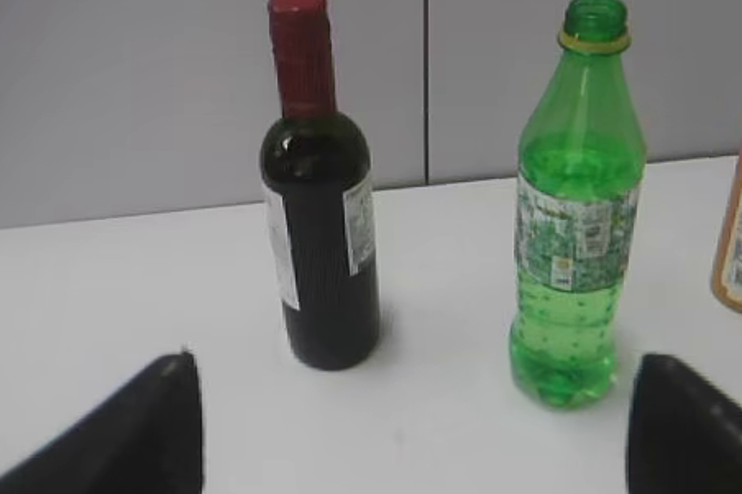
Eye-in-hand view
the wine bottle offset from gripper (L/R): Left by 4.6 cm.
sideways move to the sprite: Right by 7.6 cm.
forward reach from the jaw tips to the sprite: 23.7 cm.
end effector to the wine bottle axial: 28.5 cm.
